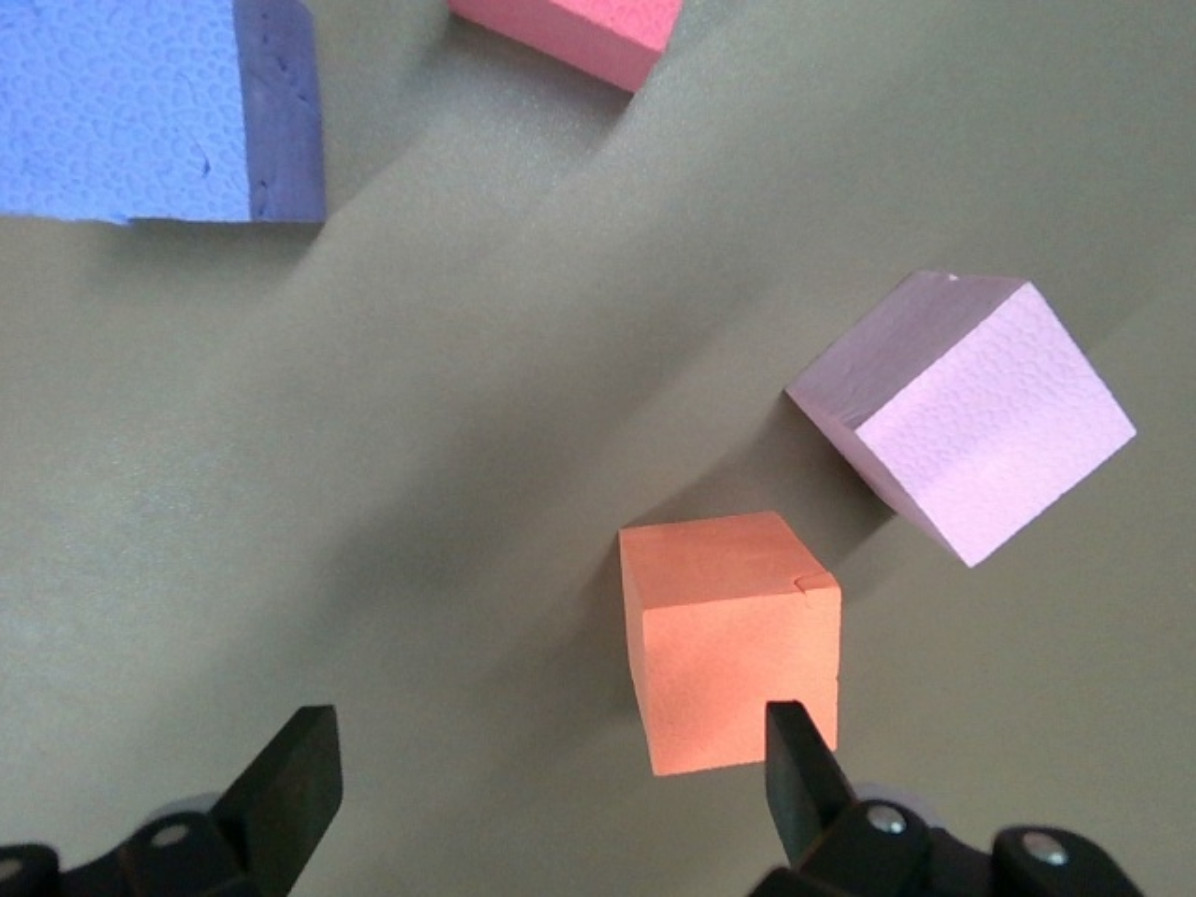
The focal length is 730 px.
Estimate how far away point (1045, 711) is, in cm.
30.7
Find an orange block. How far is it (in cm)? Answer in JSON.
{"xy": [733, 606], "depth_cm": 20.8}
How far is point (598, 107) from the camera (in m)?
0.221
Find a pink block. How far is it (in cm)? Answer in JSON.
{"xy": [961, 400], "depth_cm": 19.5}
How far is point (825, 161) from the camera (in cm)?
23.1
